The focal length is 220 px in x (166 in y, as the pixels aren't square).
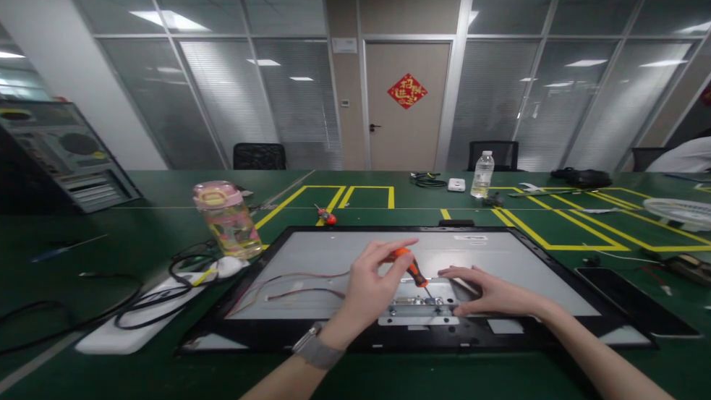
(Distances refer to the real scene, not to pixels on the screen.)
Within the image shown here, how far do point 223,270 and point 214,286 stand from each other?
0.121ft

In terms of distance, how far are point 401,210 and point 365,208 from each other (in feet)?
0.412

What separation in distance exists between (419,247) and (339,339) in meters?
0.321

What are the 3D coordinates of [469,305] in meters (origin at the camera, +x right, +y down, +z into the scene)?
(0.168, 0.205, 0.298)

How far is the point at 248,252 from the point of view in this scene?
0.527 meters

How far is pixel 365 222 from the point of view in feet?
2.133

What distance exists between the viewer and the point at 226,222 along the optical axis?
473 millimetres

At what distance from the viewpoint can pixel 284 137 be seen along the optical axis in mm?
7315

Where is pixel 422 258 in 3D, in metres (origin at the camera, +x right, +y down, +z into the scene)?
(0.148, 0.169, 0.460)

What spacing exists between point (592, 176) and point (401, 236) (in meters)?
1.021

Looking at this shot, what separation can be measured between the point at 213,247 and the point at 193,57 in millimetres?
3454

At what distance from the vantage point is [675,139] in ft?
9.922

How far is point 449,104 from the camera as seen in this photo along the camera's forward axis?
2.634m

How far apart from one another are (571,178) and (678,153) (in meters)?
1.375

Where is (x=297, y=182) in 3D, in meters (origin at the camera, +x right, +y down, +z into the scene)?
(-0.265, -0.111, 1.141)

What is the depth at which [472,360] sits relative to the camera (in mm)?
248

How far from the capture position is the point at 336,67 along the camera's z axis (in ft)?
8.580

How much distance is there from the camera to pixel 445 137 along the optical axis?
291.1cm
